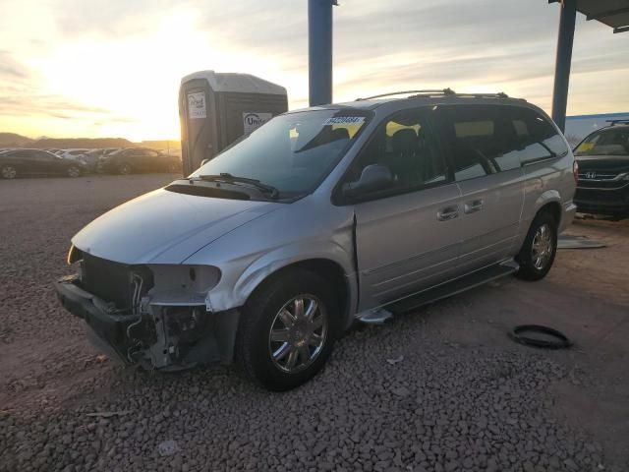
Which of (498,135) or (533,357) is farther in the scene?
(498,135)

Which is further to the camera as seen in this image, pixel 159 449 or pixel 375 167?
pixel 375 167

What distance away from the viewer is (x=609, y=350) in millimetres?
3578

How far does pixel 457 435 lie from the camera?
103 inches

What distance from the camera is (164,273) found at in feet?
9.00

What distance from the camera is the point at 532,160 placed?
15.6 feet

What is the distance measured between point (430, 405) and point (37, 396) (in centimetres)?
250

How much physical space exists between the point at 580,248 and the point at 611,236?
1.22 m

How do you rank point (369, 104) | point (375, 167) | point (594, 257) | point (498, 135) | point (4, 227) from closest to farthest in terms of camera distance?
point (375, 167)
point (369, 104)
point (498, 135)
point (594, 257)
point (4, 227)

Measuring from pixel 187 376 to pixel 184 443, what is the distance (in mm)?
748

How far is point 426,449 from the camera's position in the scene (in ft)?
8.19

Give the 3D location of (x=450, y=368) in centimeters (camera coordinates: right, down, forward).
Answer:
(96, 94, 334)

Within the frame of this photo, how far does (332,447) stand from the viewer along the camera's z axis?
254 centimetres

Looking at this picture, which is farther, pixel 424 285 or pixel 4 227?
pixel 4 227

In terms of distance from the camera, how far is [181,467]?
2.41 meters

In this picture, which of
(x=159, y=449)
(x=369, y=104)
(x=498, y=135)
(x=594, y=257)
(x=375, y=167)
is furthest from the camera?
(x=594, y=257)

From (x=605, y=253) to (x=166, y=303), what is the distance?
238 inches

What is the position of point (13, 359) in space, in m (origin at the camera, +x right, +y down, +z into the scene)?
(-2.26, 0.92, 3.54)

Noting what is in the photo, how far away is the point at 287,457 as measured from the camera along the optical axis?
8.12 feet

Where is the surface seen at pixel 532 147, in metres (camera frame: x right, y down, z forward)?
(2.23, -0.90, 4.83)

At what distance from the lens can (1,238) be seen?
25.3 ft

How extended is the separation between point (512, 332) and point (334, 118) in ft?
7.51

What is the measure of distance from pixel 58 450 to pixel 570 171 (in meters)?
5.32
